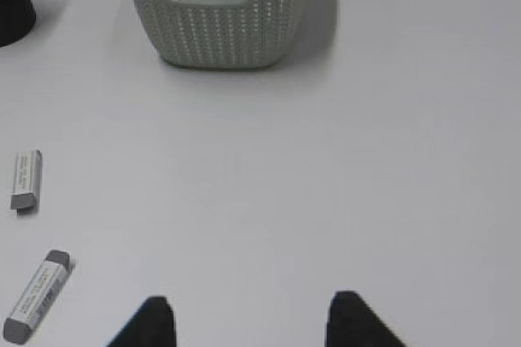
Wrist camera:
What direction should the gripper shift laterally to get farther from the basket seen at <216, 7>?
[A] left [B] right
B

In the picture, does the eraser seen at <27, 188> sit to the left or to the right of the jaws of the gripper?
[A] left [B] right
A

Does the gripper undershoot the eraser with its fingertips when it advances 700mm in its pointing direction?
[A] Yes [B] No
B

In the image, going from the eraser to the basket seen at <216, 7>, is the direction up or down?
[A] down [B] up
B

